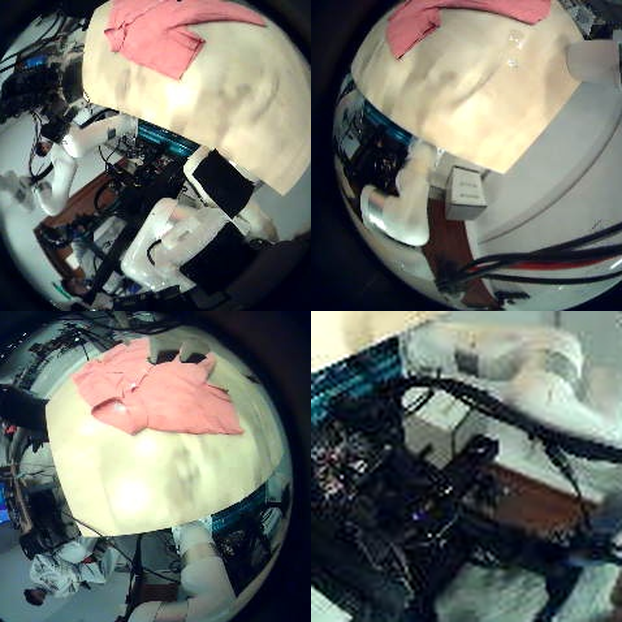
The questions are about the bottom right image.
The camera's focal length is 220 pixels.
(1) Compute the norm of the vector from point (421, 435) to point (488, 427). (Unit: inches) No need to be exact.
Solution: Just about 20 inches.
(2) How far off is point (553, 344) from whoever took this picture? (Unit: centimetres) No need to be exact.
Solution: Roughly 31 centimetres from the viewpoint.
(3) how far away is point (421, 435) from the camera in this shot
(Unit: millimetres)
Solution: 1383 millimetres, roughly.
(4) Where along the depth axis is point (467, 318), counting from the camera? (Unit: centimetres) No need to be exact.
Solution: About 110 centimetres.
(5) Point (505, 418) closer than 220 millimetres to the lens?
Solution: no
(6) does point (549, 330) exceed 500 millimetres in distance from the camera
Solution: no
